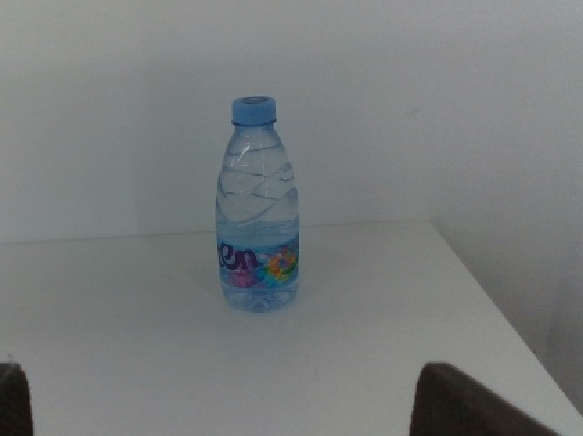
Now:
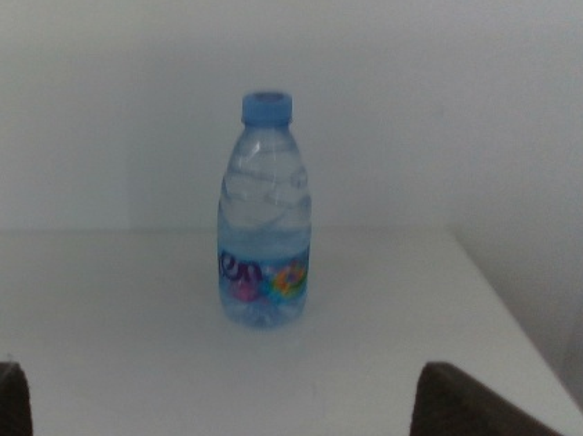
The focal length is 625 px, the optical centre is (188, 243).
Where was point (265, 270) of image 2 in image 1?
[259, 257]
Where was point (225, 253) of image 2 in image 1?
[223, 245]
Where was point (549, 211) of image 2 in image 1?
[521, 198]
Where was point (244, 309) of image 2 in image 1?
[243, 294]
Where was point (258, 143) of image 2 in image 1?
[247, 142]
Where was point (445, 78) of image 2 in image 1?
[416, 81]
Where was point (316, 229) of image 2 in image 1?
[308, 225]
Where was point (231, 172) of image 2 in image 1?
[225, 170]
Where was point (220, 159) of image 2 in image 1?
[216, 165]
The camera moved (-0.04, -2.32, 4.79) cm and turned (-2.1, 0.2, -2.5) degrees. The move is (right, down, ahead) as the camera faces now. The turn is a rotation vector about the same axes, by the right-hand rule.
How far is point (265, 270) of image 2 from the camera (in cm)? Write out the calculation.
Same point in image 1: (259, 257)
Lens distortion: small
Corrected for the turn = (259, 257) rotated by (2.1, -0.2, 2.5) degrees = (257, 237)
Shift in y = 237 − 270 = -33 px
Pixels from centre = 237 − 243 = -6 px
Depth = (focal length × move down − pixels from centre × move ahead) / shift = (625 × (-2.32) − (-6) × 4.79) / (-33) = (-1450 − (-28.74)) / (-33) = -1421.26 / (-33) = 43.1 cm
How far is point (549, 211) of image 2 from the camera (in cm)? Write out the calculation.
Same point in image 1: (521, 198)
Lens distortion: small
Corrected for the turn = (521, 198) rotated by (2.1, -0.2, 2.5) degrees = (521, 190)
Shift in x = 521 − 549 = -28 px
Pixels from centre = 521 − 188 = 333 px
Depth = (focal length × move right − pixels from centre × move ahead) / shift = (625 × (-0.04) − 333 × 4.79) / (-28) = (-25 − 1595.07) / (-28) = -1620.07 / (-28) = 57.9 cm
